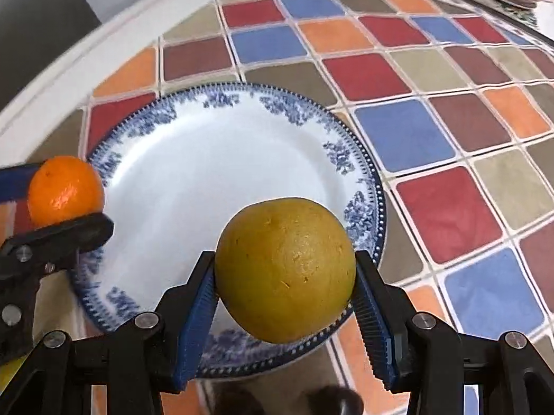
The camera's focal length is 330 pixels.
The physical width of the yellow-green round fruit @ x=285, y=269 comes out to 4 centimetres.
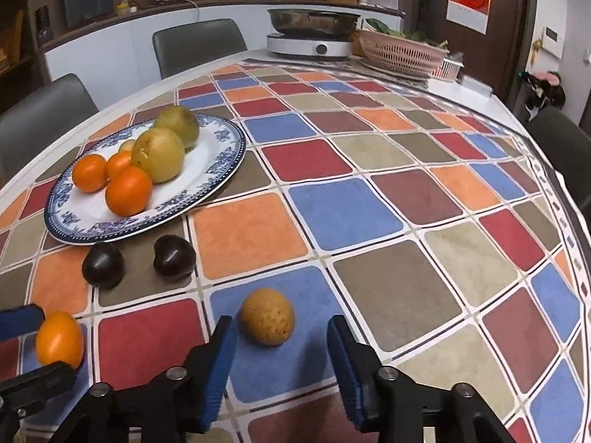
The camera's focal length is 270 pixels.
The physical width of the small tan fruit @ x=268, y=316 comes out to 3 centimetres.
